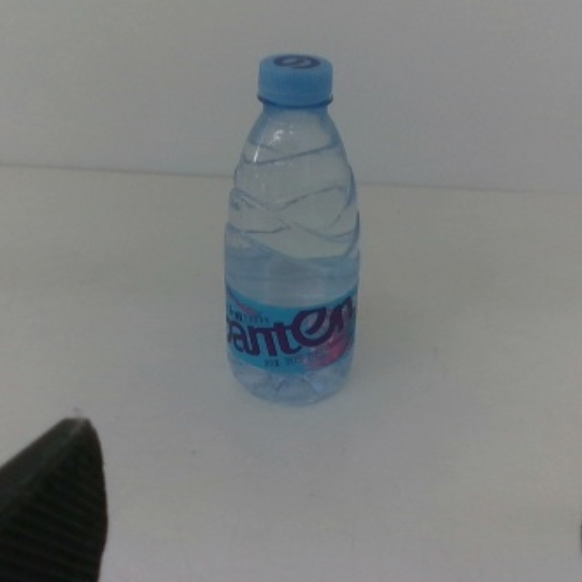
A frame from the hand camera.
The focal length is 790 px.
Hey, how wide's the bottle? Report lengths in mm. Use a full sentence.
The width across the bottle works out to 60 mm.
Before I go further, how long is the bottle? Report lengths in mm. Use a full sentence.
The estimated length of the bottle is 166 mm.
what depth is the bottle at
Report lengths in mm. Use a full sentence.
The distance from the camera to the bottle comes out to 345 mm.
